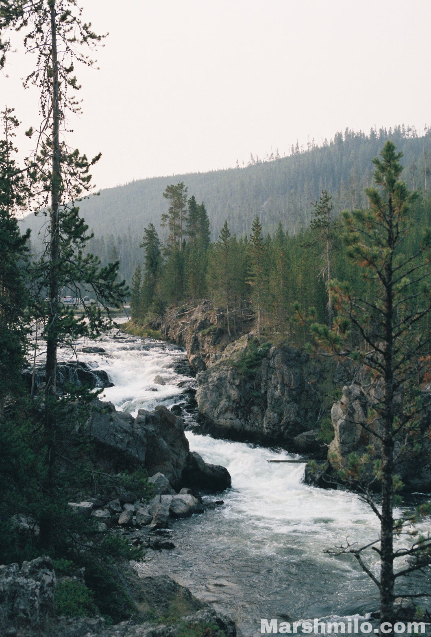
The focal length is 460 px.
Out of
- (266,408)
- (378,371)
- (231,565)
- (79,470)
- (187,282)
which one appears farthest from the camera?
(187,282)

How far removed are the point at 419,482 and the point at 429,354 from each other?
2061cm

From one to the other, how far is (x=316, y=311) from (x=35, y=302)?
26.0 ft

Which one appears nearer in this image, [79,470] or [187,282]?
[79,470]

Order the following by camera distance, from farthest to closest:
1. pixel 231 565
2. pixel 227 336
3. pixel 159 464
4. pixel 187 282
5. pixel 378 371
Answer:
pixel 187 282, pixel 227 336, pixel 159 464, pixel 231 565, pixel 378 371

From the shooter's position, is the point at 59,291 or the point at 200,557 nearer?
the point at 59,291

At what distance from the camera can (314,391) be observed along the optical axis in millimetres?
36750

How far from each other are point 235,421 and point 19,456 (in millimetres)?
27361

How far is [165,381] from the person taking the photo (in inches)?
1742

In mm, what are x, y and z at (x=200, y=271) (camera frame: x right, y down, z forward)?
(-2126, -6491, 63469)

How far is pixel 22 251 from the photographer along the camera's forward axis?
13734 millimetres

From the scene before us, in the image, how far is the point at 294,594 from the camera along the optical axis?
16219mm

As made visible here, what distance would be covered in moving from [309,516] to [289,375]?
14907 millimetres

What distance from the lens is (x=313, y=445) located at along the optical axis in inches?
1305

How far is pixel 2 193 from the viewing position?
13.8 metres

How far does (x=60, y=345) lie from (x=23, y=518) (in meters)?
8.40

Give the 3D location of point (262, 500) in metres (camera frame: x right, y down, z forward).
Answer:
(2.64, 10.24, 25.56)

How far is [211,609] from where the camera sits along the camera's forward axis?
39.9ft

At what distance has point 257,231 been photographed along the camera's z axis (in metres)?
46.3

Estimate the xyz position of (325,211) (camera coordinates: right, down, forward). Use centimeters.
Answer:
(987, -958, 4069)

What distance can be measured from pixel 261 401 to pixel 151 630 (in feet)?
91.1

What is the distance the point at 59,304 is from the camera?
518 inches

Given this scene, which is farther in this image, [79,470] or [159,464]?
[159,464]
